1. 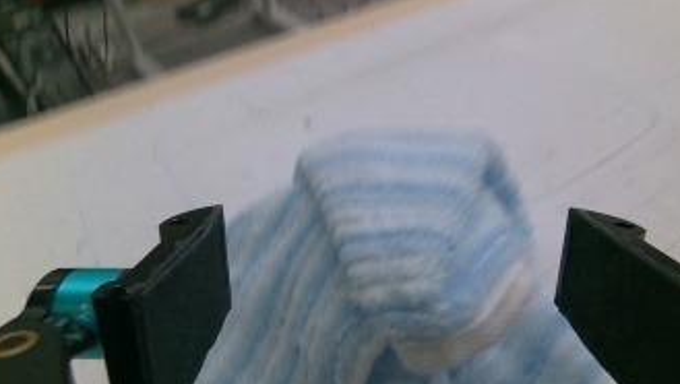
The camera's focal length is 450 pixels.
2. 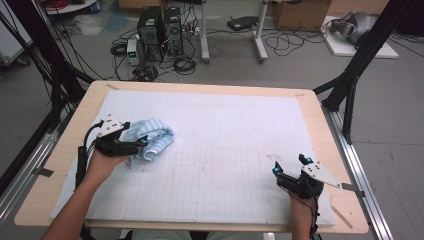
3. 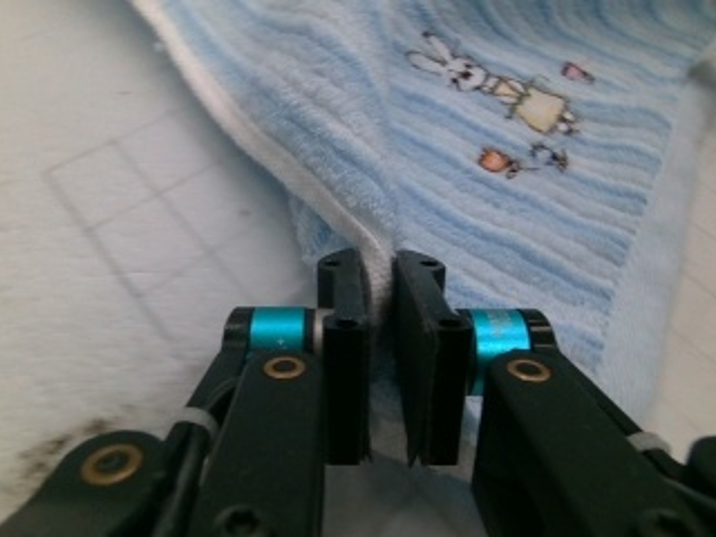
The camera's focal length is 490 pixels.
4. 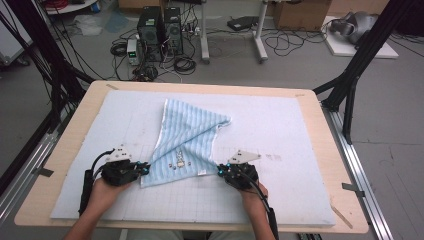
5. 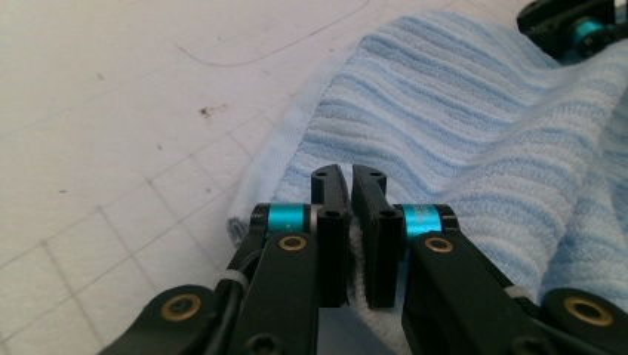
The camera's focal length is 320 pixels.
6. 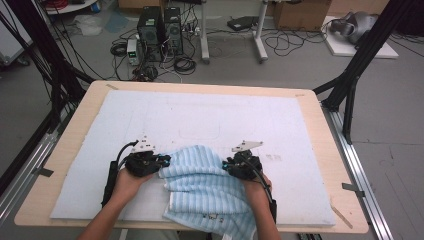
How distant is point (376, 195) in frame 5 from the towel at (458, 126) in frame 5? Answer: Roughly 9.4 cm in a straight line.
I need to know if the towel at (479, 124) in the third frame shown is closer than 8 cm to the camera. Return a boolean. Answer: false
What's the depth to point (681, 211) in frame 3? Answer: The depth is 15.6 cm.
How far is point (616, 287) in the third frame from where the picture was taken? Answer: I'd estimate 13.5 cm.
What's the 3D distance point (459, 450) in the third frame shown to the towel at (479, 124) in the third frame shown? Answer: My estimate is 11.0 cm.
